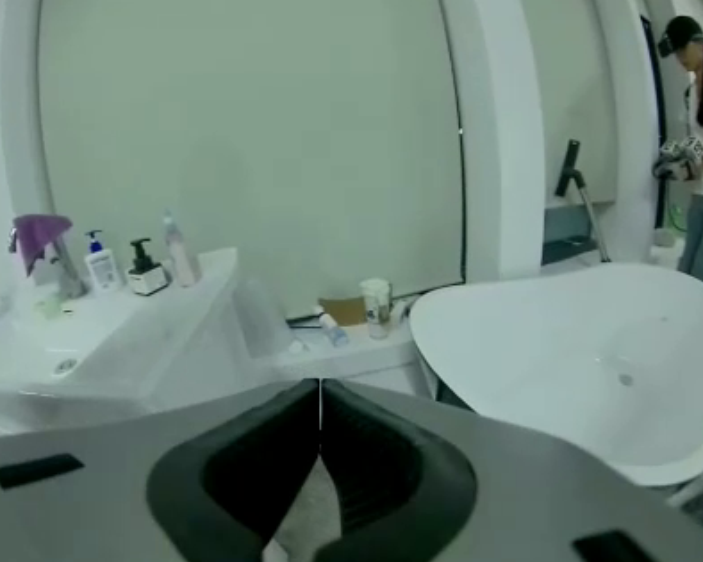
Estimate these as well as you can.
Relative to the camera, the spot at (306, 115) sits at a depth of 742 mm.
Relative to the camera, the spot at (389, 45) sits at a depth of 702 mm.
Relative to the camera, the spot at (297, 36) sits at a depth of 639 mm.
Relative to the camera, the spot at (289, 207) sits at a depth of 841 mm.
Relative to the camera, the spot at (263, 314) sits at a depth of 823 mm.
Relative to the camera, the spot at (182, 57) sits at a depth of 587 mm.
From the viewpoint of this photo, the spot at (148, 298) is 552 mm away.
